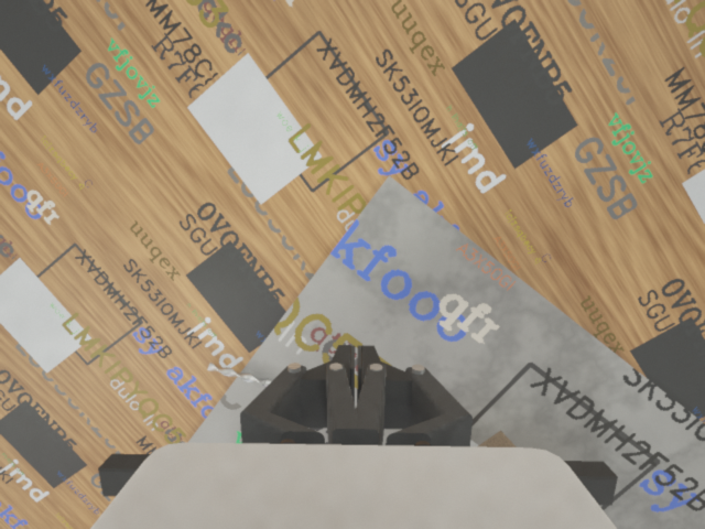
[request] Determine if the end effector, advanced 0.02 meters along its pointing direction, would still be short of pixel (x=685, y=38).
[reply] yes
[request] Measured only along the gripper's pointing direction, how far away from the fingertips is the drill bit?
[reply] The drill bit is 0.039 meters ahead.
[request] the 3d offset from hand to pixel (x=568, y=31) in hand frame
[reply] That's 0.096 meters right, 0.146 meters up and 0.038 meters forward.
